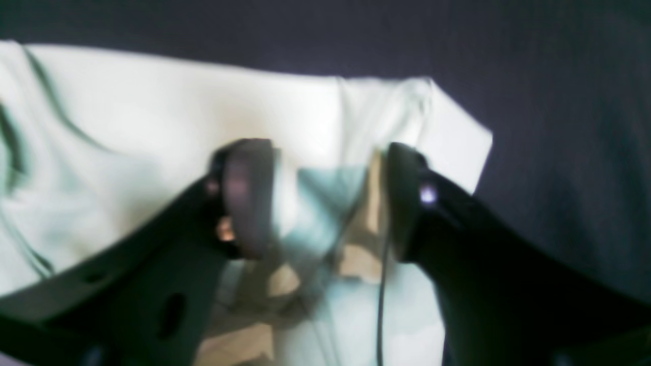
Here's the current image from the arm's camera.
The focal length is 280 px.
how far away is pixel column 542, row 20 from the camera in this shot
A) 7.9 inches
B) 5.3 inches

B

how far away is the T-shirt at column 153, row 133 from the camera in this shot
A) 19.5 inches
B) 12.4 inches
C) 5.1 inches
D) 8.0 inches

C

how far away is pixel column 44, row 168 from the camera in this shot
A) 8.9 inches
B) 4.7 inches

B

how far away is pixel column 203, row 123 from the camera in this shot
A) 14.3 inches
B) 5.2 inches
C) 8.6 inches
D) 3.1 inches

B

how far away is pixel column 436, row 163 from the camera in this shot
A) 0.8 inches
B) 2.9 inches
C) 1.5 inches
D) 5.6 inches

D

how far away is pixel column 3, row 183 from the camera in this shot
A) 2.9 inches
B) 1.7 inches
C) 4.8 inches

C

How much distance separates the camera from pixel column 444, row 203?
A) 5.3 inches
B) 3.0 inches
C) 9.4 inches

B

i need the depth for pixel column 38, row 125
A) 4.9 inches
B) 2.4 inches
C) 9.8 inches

A

